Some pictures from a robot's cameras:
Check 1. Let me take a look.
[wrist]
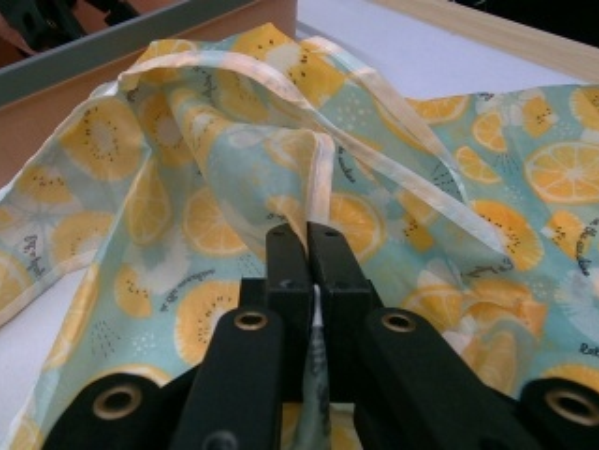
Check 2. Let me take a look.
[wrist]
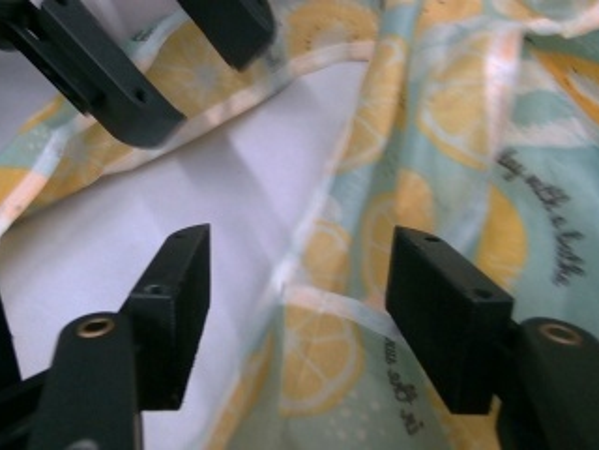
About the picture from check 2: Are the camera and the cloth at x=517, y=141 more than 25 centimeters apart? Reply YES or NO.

NO

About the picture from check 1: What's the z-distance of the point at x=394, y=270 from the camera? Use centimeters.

approximately 18.1 centimeters

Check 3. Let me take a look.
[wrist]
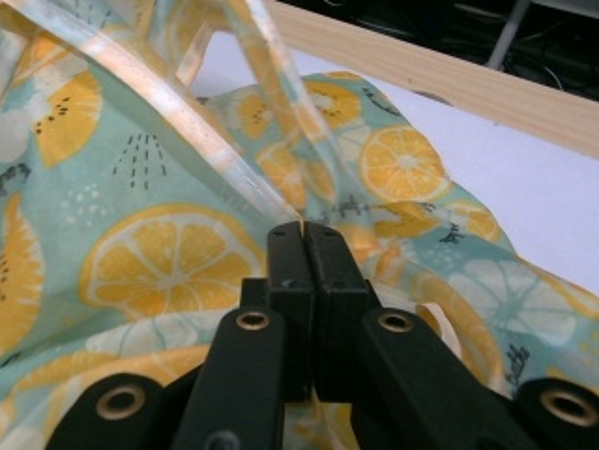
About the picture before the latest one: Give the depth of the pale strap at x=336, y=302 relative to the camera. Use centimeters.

approximately 12.1 centimeters

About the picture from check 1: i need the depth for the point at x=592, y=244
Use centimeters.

approximately 21.8 centimeters

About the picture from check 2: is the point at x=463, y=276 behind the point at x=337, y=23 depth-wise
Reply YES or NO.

NO

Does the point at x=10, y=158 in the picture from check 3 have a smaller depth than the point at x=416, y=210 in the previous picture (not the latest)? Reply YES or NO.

YES

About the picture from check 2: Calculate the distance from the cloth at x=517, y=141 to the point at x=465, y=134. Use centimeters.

approximately 2.1 centimeters

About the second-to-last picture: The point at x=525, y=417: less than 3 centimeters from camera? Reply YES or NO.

NO

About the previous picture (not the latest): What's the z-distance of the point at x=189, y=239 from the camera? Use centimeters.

approximately 8.7 centimeters

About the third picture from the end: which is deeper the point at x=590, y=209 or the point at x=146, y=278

the point at x=590, y=209

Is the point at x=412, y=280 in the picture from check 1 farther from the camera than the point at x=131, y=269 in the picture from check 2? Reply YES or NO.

YES

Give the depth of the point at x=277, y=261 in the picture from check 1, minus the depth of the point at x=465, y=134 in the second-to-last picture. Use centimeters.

-6.8 centimeters

